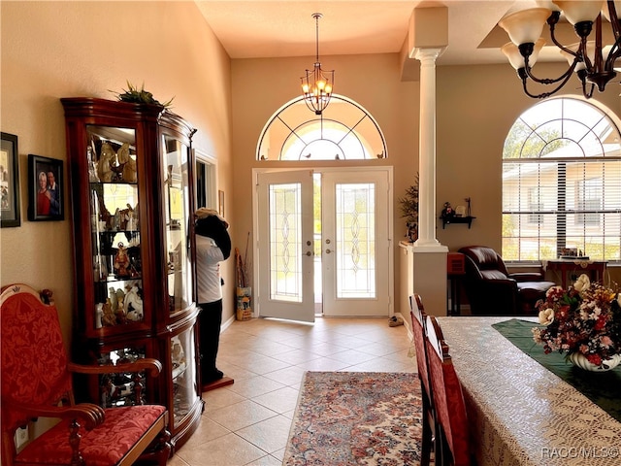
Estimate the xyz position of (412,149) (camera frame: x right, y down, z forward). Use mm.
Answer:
(1402, -1150, 5930)

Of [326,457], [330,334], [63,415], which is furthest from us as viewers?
[330,334]

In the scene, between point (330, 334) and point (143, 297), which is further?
point (330, 334)

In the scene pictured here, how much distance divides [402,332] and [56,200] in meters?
4.14

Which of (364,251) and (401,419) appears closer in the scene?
(401,419)

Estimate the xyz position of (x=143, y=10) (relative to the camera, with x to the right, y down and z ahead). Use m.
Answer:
(-1.28, -1.71, 3.32)

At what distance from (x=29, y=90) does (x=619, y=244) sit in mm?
7357

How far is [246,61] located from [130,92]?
3.85m

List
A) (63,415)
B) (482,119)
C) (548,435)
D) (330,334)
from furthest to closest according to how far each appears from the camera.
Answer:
(482,119) → (330,334) → (63,415) → (548,435)

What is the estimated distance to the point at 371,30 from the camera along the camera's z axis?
16.9 feet

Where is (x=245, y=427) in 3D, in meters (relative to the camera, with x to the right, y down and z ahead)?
(-0.44, 1.31, 2.92)

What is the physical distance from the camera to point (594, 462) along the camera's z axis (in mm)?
1150

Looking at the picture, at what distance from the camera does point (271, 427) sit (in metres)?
2.92

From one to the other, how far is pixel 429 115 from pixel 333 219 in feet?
6.63

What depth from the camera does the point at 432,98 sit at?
4652mm

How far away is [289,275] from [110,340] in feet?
12.0

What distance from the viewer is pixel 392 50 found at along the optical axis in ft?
19.1

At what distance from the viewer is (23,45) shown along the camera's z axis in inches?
79.5

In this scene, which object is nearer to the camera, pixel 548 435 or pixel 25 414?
pixel 548 435

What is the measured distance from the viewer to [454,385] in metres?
1.49

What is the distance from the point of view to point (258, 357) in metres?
4.38

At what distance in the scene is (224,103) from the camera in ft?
18.8

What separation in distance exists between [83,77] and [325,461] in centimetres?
263
